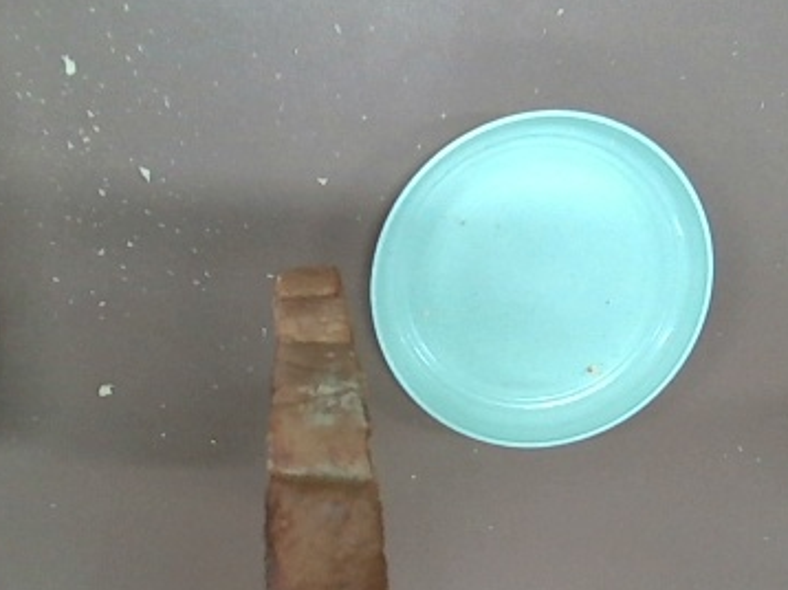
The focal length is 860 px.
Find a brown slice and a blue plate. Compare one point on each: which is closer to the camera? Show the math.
Brown slice: at (329, 584), depth ~ 11.4 cm
Blue plate: at (542, 276), depth ~ 50.5 cm
Comparison: 11.4 < 50.5
Answer: brown slice
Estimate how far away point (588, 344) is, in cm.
52.4
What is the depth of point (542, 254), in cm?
49.9
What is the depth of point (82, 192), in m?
0.474
